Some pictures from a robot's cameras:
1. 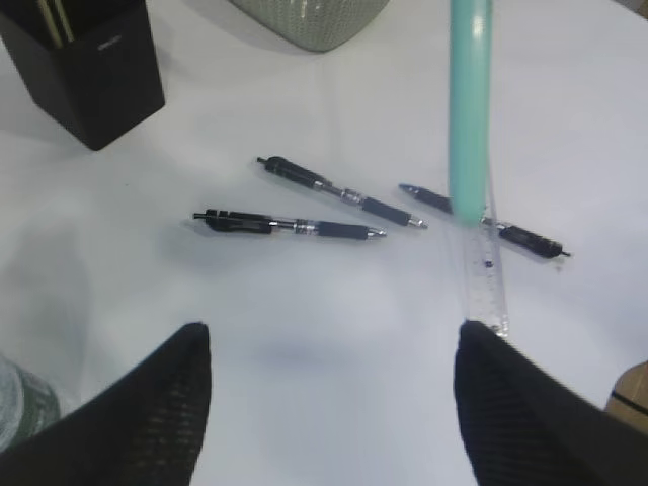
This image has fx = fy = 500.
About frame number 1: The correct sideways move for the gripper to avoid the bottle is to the right.
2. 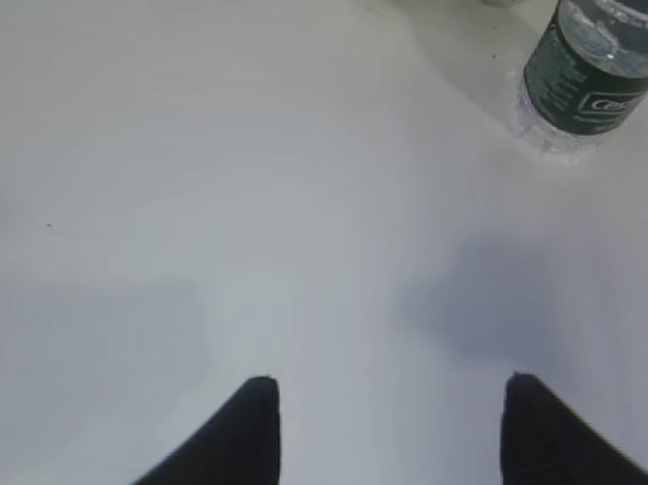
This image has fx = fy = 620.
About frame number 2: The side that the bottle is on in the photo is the right.
